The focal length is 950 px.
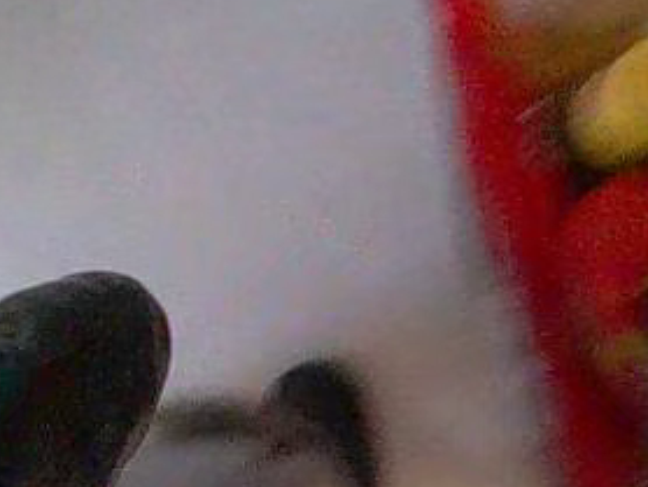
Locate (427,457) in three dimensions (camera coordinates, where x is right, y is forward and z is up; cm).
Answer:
(6.8, 62.3, -14.3)

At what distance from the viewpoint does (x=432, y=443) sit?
62.3 centimetres

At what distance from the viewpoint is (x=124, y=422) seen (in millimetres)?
94

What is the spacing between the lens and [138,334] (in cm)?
9.7

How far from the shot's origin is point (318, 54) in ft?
2.072

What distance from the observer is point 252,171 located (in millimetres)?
635

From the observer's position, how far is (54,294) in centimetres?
9.2

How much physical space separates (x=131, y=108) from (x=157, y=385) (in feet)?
1.837

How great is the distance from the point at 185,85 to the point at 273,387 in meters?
0.212

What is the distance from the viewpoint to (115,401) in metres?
0.090

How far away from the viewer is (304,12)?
24.91 inches

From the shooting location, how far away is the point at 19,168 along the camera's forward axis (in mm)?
649

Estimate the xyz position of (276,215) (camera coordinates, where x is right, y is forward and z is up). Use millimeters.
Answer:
(-32, 629, 19)

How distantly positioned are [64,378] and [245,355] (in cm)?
55.0

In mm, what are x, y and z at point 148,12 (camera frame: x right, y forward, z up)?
(-119, 644, 156)
